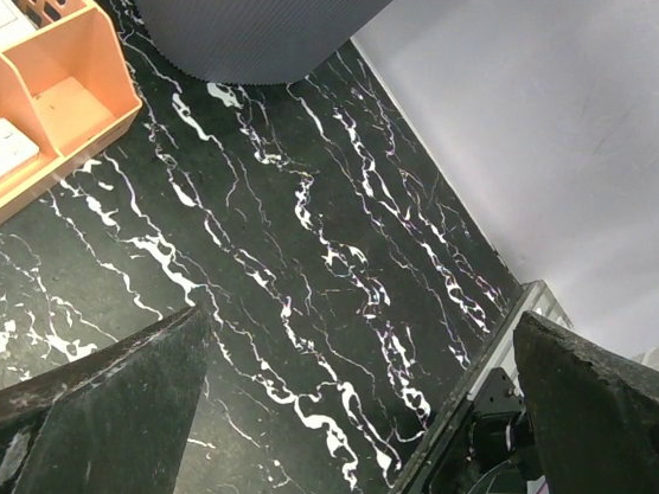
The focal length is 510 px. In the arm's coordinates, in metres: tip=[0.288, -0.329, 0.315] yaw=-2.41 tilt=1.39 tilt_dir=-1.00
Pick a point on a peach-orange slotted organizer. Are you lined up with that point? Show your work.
Peach-orange slotted organizer: at (49, 83)
Going straight down, the gripper lands at: (93, 424)
Error right in the image ≈ -0.093 m
Error up in the image ≈ 0.249 m
Image right, in the arm's axes = (cos(yaw), sin(yaw)) = (cos(-2.41), sin(-2.41)) = (-0.744, -0.668)
Image up, in the arm's axes = (-sin(yaw), cos(yaw)) = (0.668, -0.744)
Move = error right × image right + error up × image up = -0.093 × (-0.744, -0.668) + 0.249 × (0.668, -0.744) = (0.236, -0.123) m
New position = tip + move = (0.288, -0.329) + (0.236, -0.123) = (0.524, -0.452) m
Distance to move = √(0.236² + (-0.123)²) = 0.266 m
Lined up (within 0.02 m)? 0.266 ≥ 0.02, so no
